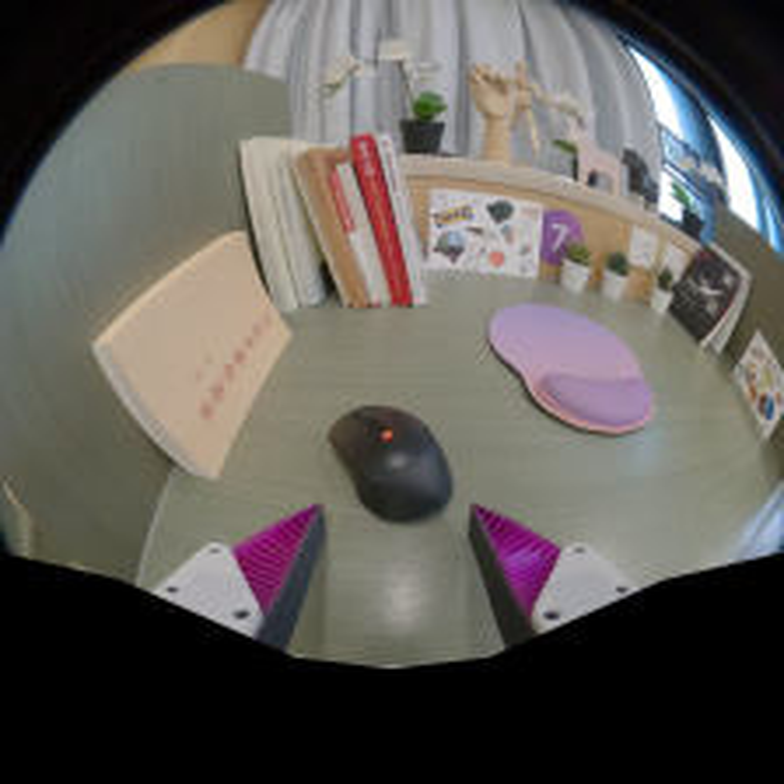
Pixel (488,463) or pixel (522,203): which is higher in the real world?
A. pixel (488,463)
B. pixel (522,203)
B
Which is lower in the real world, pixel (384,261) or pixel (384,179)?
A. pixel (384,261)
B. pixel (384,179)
A
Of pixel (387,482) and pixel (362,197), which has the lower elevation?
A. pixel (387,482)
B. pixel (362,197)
A
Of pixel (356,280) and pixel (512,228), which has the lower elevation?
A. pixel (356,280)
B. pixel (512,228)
A
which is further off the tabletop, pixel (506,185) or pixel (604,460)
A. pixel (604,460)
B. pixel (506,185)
B
